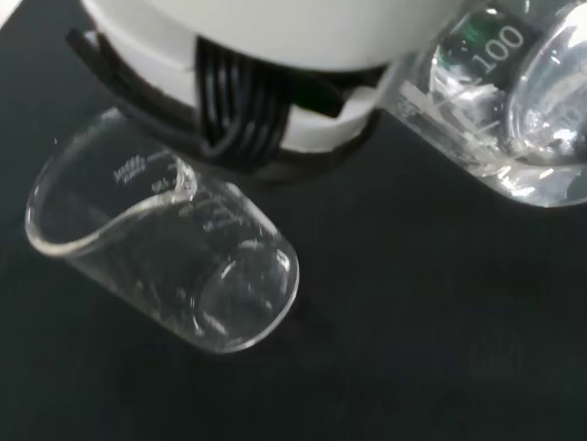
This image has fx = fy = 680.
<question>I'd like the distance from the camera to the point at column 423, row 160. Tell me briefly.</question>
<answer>The estimated depth of the point at column 423, row 160 from the camera is 12.2 inches.</answer>
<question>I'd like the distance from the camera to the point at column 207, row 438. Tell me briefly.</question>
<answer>The estimated depth of the point at column 207, row 438 from the camera is 11.1 inches.</answer>
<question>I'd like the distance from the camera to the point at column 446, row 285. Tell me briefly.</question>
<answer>The estimated depth of the point at column 446, row 285 from the camera is 10.5 inches.</answer>
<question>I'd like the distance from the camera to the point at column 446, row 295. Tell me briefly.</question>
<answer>The estimated depth of the point at column 446, row 295 from the camera is 10.4 inches.</answer>
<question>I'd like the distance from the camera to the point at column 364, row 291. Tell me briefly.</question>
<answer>The estimated depth of the point at column 364, row 291 from the camera is 11.2 inches.</answer>
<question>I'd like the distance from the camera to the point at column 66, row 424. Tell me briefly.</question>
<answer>The estimated depth of the point at column 66, row 424 from the camera is 12.8 inches.</answer>
